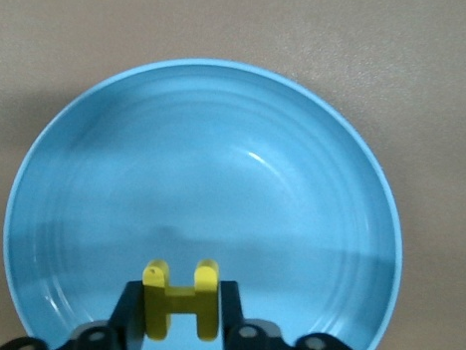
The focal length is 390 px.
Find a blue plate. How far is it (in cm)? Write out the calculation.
Position in the image: (188, 161)
Edge pixels: (10, 199), (396, 211)
Apparent size = √((396 − 10)² + (211 − 199)²) = 386 px
Physical size ≈ 18.8 cm
Distance from the camera = focal length × physical size ÷ apparent size = 390 × 18.8 ÷ 386 = 19.0 cm
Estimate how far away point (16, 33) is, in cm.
20.6
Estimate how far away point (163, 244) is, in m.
0.21
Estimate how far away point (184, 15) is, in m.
0.20
